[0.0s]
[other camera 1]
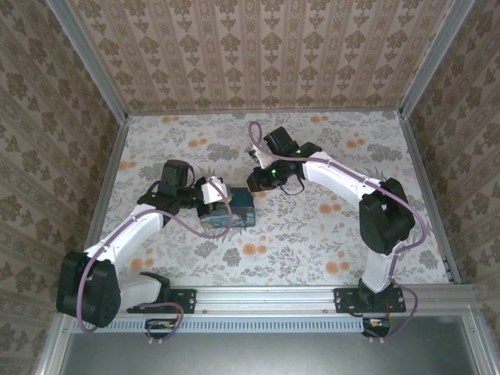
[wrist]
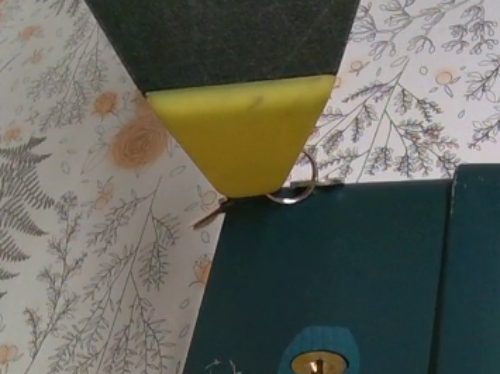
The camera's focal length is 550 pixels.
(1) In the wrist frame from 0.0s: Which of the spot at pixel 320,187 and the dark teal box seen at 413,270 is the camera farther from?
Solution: The more distant is the spot at pixel 320,187.
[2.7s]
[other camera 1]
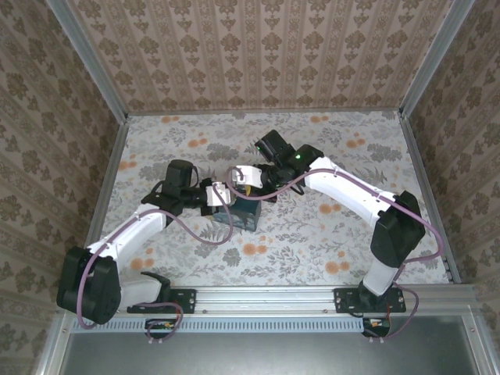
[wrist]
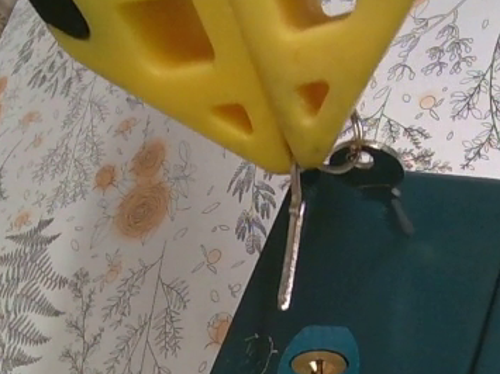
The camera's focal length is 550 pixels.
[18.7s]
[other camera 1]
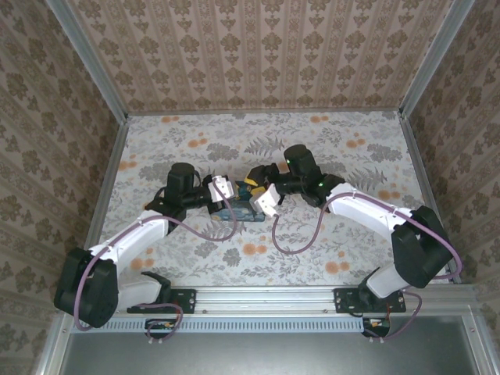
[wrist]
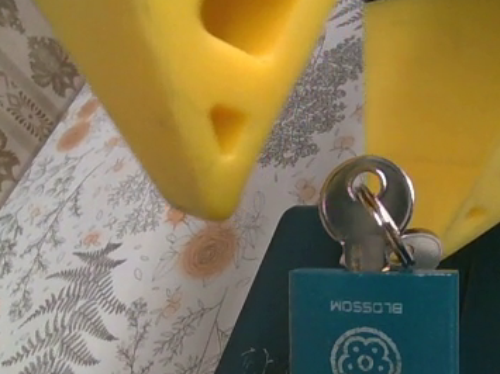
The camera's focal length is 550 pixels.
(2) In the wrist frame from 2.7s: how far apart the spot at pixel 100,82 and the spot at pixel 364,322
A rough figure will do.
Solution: Around 418 mm, point to point.
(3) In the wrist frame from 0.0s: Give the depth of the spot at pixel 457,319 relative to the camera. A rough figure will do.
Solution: I'd estimate 112 mm.
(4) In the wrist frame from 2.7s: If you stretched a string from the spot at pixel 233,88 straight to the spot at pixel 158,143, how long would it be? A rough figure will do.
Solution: roughly 336 mm
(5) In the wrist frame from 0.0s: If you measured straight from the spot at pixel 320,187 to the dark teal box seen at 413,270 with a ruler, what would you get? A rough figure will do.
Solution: Around 35 mm.
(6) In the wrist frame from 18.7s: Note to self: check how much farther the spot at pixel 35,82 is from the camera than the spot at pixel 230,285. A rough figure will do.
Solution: Estimated 310 mm.
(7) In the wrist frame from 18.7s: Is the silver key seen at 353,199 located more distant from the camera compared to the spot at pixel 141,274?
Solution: No
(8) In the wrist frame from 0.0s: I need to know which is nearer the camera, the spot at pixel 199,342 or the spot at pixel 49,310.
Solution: The spot at pixel 199,342.
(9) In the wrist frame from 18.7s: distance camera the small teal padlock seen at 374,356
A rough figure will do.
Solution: Looks like 75 mm.
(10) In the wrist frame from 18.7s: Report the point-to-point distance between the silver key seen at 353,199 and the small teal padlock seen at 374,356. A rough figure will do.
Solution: ~27 mm
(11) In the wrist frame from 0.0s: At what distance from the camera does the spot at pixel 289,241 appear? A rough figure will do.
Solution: It's roughly 138 mm from the lens.
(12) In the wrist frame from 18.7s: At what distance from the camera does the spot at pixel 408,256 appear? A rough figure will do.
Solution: The camera is 89 mm from the spot at pixel 408,256.
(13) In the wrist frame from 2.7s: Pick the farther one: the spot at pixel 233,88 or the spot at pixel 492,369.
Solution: The spot at pixel 492,369 is more distant.
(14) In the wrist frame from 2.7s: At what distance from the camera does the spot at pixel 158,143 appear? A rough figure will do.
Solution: 408 mm, roughly.
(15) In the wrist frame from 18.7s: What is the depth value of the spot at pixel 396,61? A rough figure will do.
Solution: About 118 mm.
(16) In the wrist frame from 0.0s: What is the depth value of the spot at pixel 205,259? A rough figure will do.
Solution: 304 mm or so.
